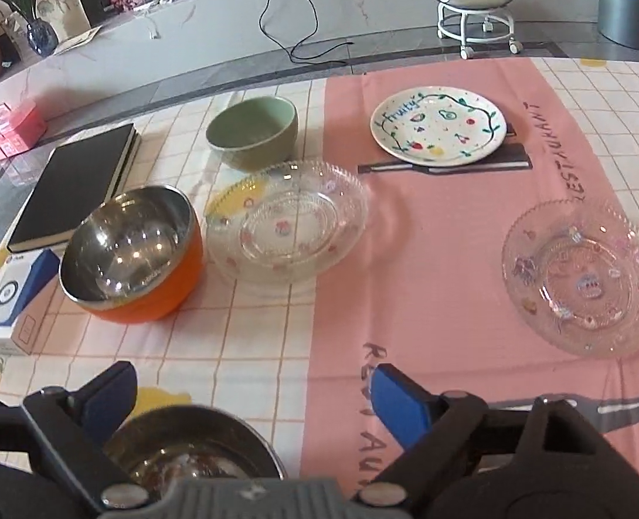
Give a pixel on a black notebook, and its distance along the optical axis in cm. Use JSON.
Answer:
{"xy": [78, 187], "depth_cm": 47.1}

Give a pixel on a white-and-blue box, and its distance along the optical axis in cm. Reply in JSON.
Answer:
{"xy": [19, 295], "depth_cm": 36.5}

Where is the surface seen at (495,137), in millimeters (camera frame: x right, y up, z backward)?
(177, 119, -403)

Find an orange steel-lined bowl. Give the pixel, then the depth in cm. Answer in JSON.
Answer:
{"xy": [136, 254], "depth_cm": 35.8}

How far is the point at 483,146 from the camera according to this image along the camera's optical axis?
0.402 meters

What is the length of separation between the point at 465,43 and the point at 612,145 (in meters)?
1.026

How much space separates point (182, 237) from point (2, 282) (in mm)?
234

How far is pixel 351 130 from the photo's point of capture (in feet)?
1.527

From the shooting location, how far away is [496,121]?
0.419 metres

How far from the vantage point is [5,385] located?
13.19 inches

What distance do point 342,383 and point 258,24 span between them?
153.2 cm

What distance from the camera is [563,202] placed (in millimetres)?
348

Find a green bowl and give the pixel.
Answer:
[254, 131]

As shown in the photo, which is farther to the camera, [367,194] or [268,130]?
[268,130]

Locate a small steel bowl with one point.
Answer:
(192, 448)

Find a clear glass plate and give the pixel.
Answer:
[289, 222]

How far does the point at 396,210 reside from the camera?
38.0cm

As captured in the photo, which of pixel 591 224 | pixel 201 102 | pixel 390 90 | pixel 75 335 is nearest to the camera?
pixel 591 224

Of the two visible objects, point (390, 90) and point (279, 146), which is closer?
point (279, 146)

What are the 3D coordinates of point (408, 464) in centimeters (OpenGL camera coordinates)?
(1.6, -3.4, -6.8)

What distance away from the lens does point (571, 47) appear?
1242 mm

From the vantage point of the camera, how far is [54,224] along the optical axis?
0.434 m

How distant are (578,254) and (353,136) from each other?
0.259 meters
